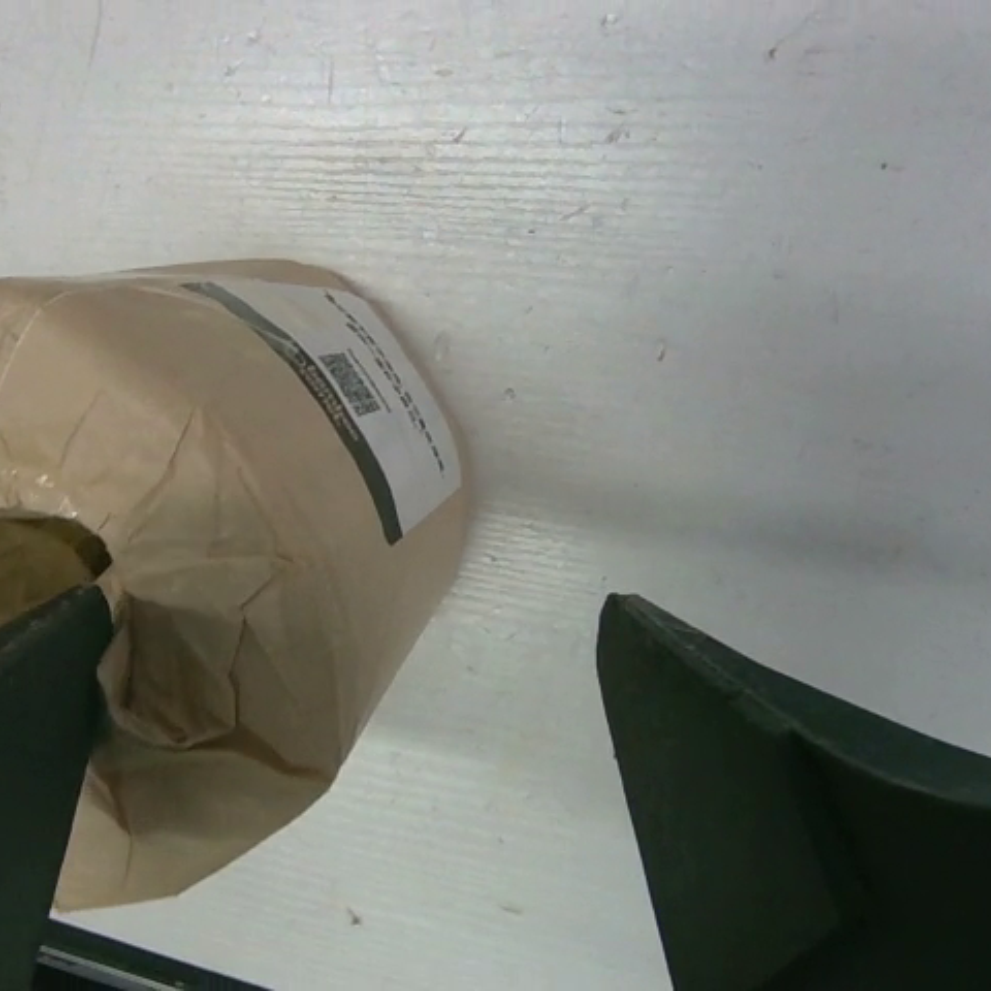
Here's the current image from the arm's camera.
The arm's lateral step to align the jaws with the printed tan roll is 28 millimeters left.
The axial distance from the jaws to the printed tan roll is 14 millimeters.
